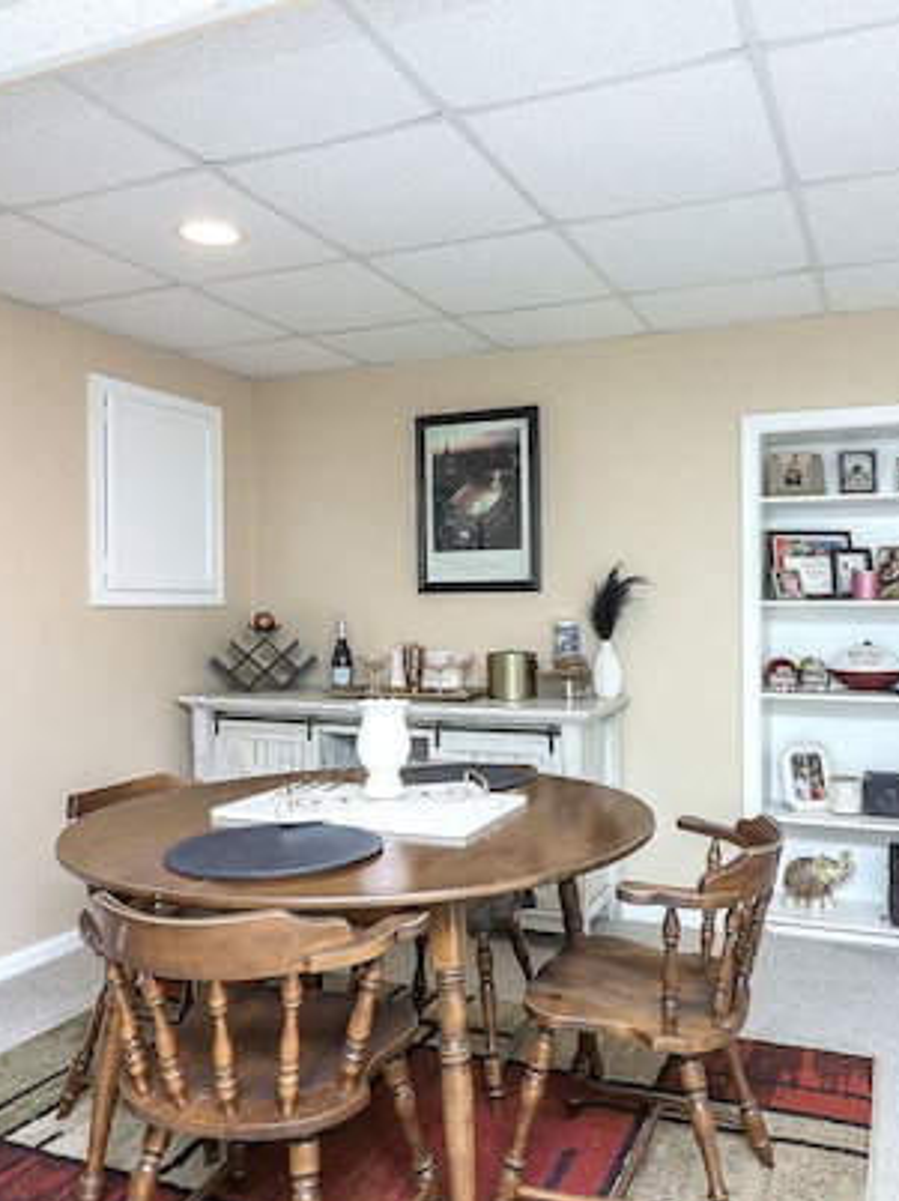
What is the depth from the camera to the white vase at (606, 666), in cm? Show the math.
Edge pixels: (608, 639), (607, 700)
Real span across the view ≈ 25.4 cm
Span in the image = √((608 - 607)² + (700 - 639)²) = 61 px
Focal length ≈ 940 px
Distance = focal length × real span / span in the image = 940 × 25.4 / 61 = 391.4 cm
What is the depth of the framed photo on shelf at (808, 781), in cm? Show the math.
Edge pixels: (805, 742), (805, 811)
Real span across the view ≈ 28.3 cm
Span in the image = 811 - 742 = 69 px
Distance = focal length × real span / span in the image = 940 × 28.3 / 69 = 385.5 cm
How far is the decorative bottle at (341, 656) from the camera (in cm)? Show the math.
Edge pixels: (342, 614), (341, 690)
Real span across the view ≈ 35.0 cm
Span in the image = √((342 - 341)² + (690 - 614)²) = 76 px
Distance = focal length × real span / span in the image = 940 × 35.0 / 76 = 432.9 cm
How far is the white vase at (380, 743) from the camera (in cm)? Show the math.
Edge pixels: (384, 698), (384, 799)
Real span across the view ≈ 24.7 cm
Span in the image = 799 - 698 = 101 px
Distance = focal length × real span / span in the image = 940 × 24.7 / 101 = 229.9 cm
